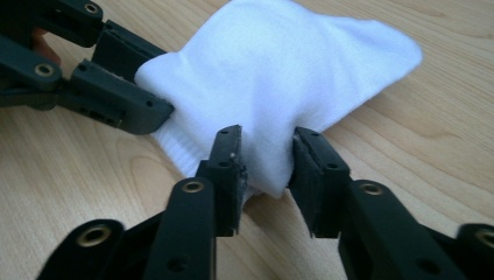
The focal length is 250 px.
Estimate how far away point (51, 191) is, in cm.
12.0
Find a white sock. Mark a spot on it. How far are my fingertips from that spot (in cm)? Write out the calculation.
Where the fingertips would meet: at (266, 159), depth ≈ 11.2 cm
White sock: at (291, 64), depth ≈ 10.4 cm
Ahead = object depth - fingertip depth = 10.4 - 11.2 = -0.8 cm
Right of the fingertips ≈ 1.0 cm
Down from the fingertips ≈ -3.9 cm
Straight-line distance = sqrt(ahead^2 + right^2 + down^2) = sqrt((-0.8)^2 + 1.0^2 + (-3.9)^2) = 4.1 cm
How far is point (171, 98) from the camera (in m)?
0.101
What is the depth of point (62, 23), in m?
0.116
